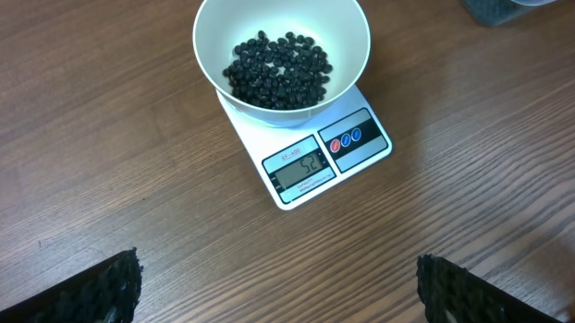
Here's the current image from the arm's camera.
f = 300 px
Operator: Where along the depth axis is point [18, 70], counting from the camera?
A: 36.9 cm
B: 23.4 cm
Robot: A
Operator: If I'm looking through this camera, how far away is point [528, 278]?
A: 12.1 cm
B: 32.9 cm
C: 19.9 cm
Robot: B
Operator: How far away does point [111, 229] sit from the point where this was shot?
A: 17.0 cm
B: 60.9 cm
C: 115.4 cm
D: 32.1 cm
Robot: D
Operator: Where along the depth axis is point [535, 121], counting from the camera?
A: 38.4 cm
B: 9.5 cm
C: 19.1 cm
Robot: A
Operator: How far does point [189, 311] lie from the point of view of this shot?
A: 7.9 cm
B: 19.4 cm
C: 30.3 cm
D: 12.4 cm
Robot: C
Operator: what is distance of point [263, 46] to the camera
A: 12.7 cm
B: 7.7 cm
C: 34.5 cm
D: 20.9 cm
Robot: C
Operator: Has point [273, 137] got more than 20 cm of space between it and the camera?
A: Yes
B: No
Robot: A
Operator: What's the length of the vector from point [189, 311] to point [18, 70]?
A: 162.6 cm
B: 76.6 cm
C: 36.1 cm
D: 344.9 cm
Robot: C
